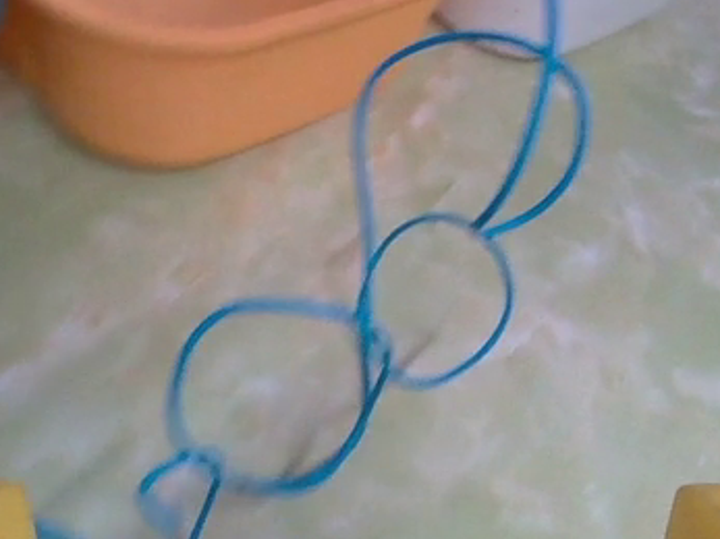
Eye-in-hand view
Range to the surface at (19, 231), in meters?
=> 0.233 meters
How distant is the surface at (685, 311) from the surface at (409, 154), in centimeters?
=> 10.9 centimeters
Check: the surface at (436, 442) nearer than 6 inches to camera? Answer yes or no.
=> No
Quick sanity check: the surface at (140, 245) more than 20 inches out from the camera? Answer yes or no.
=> No
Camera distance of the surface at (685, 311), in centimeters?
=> 27.9 centimeters
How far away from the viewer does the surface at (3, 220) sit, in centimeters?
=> 23.4 centimeters
